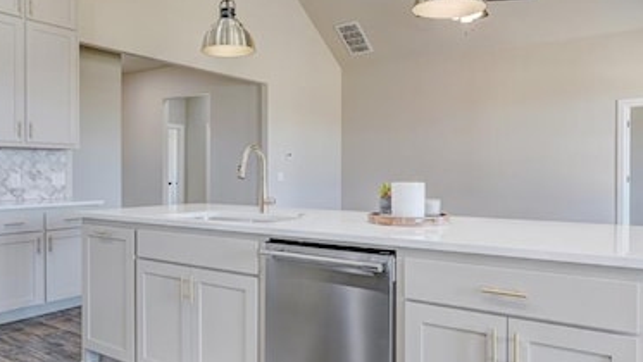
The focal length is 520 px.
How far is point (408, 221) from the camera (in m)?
2.279
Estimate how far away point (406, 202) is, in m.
2.326
